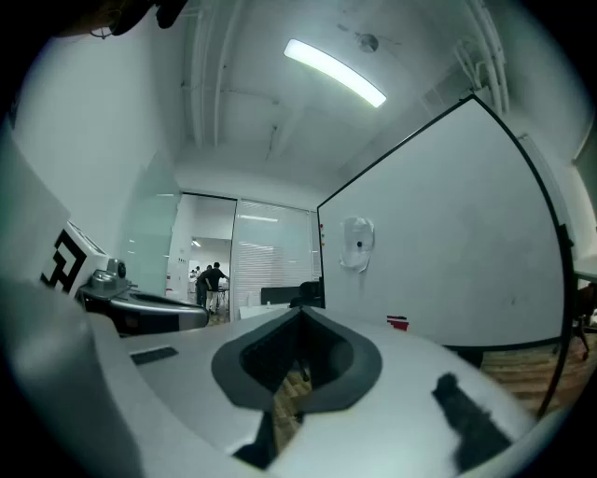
Could you tell me how far apart the surface at (178, 273) and the surface at (214, 257) really are?
A: 147cm
B: 78cm
C: 274cm
Answer: B
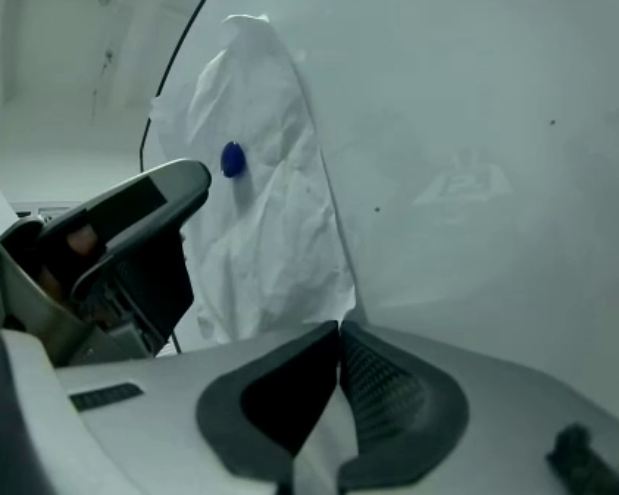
Could you tell me how far apart the surface at (537, 160) and the surface at (215, 206) really are?
A: 23cm
B: 11cm
Answer: A
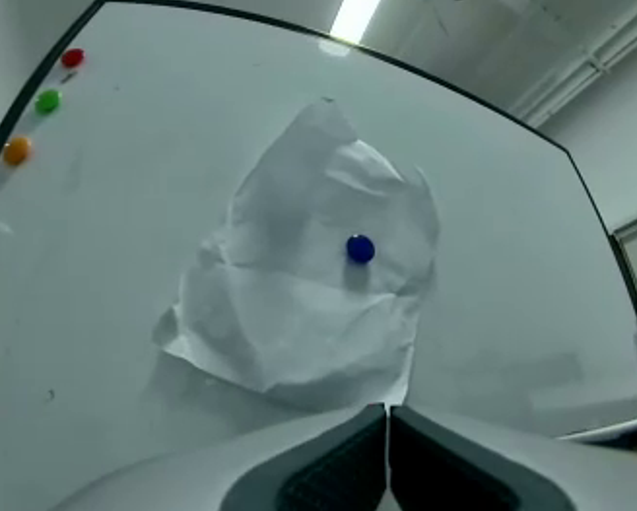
Could you tell me how far apart the surface at (360, 352) and the surface at (230, 181) really are?
A: 4cm
B: 20cm
C: 42cm
D: 9cm
Answer: B
